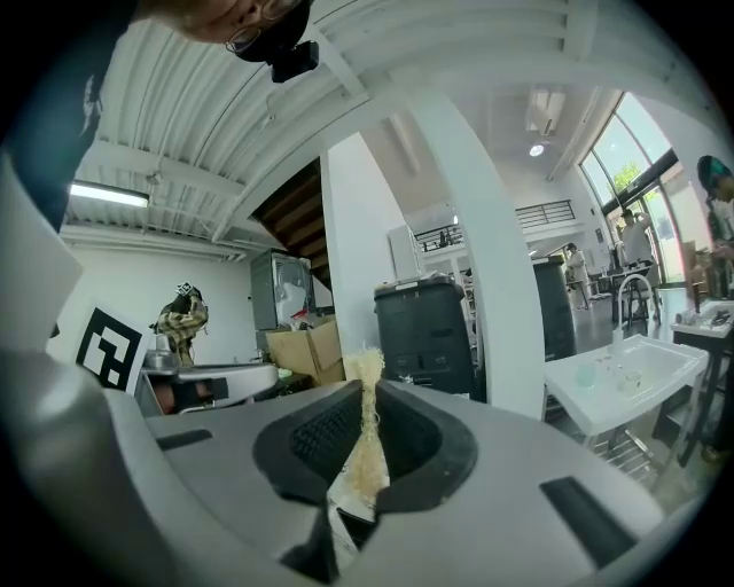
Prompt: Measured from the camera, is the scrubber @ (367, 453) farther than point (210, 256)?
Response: No.

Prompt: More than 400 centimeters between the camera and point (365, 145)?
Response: No.

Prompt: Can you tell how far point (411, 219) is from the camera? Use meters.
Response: 4.865 meters.

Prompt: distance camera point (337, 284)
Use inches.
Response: 45.7 inches.

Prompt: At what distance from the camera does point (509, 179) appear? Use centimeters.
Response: 334.3 centimeters.

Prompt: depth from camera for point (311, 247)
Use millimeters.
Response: 2540 millimeters.

